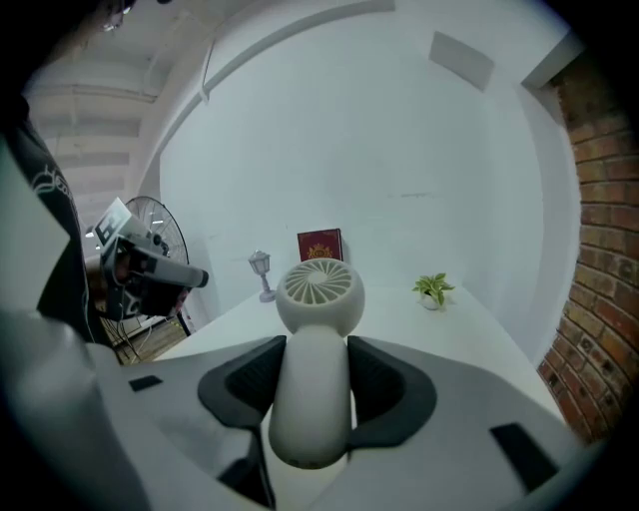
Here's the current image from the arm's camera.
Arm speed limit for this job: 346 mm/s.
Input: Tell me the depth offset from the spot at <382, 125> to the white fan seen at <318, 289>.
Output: -10.7 in
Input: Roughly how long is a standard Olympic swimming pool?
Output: 50 metres
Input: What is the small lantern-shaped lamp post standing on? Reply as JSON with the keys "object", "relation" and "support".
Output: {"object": "small lantern-shaped lamp post", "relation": "on", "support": "white table"}
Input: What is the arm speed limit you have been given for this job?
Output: 346 mm/s
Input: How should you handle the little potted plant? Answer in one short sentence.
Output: Grip it gently by its pot and keep it upright so the leaves aren't crushed.
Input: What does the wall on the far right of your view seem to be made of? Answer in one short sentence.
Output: It seems to be made of reddish-brown bricks.
